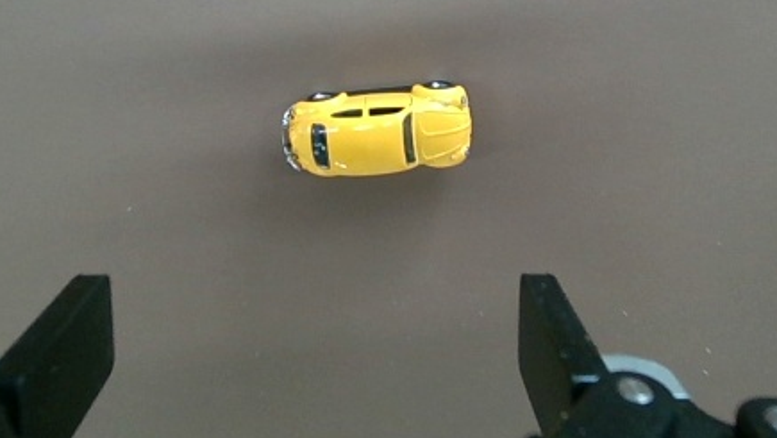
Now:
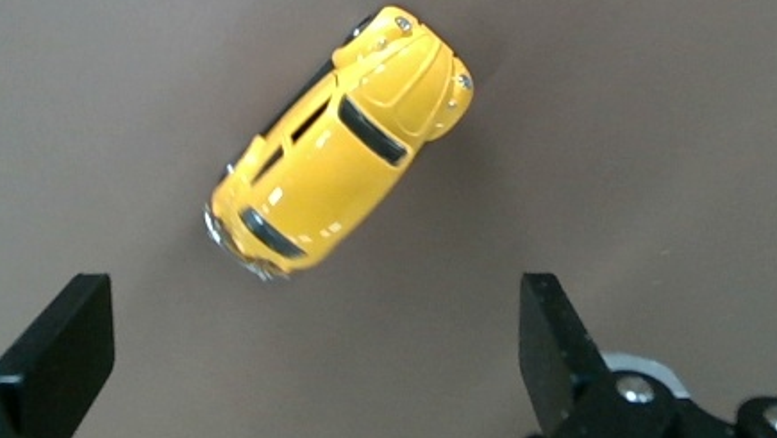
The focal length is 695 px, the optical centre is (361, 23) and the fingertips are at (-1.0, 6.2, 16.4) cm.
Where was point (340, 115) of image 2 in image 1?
[403, 121]
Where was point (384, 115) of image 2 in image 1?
[420, 137]
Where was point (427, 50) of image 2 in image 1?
[462, 123]
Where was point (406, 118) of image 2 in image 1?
[428, 147]
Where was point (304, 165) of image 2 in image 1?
[366, 130]
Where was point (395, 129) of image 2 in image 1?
[419, 148]
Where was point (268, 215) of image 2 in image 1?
[328, 135]
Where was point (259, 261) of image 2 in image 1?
[297, 158]
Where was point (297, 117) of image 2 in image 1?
[378, 102]
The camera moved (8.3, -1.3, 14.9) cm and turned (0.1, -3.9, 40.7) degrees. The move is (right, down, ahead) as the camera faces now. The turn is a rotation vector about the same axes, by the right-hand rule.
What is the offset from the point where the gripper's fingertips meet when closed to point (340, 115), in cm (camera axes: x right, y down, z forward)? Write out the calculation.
Same point in image 1: (403, 121)
Lens distortion: small
With the camera's turn undone = (403, 121) rotated by (-0.1, 3.9, -40.7) degrees = (502, 55)
Shift in x = 502 - 340 = 162 px
Pixels from centre = 502 - 361 = 141 px
Depth = (focal length * move right - pixels from centre * move ahead) / shift = (695 * 8.3 - 141 * 14.9) / 162 = (5768.5 - 2100.9) / 162 = 3667.6 / 162 = 22.6 cm
Right of the camera = (x - centre x) * depth / focal length = (340 - 361) * 22.6 / 695 = -0.7 cm
Down from the camera = (y - centre y) * depth / focal length = (115 - 23) * 22.6 / 695 = 3.0 cm
From the fingertips = (right, down, depth) - fingertips = (-0.7, 3.0, 22.6) - (-1.0, 6.2, 16.4) = (0.3, -3.2, 6.2) cm
Between the fingers? no
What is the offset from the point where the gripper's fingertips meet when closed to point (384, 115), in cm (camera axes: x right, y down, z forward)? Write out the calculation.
Same point in image 1: (420, 137)
Lens distortion: small
With the camera's turn undone = (420, 137) rotated by (-0.1, 3.9, -40.7) degrees = (526, 56)
Shift in x = 526 - 384 = 142 px
Pixels from centre = 526 - 361 = 165 px
Depth = (focal length * move right - pixels from centre * move ahead) / shift = (695 * 8.3 - 165 * 14.9) / 142 = (5768.5 - 2458.5) / 142 = 3310 / 142 = 23.3 cm
Right of the camera = (x - centre x) * depth / focal length = (384 - 361) * 23.3 / 695 = 0.8 cm
Down from the camera = (y - centre y) * depth / focal length = (115 - 23) * 23.3 / 695 = 3.1 cm
From the fingertips = (right, down, depth) - fingertips = (0.8, 3.1, 23.3) - (-1.0, 6.2, 16.4) = (1.8, -3.1, 6.9) cm
Between the fingers? no
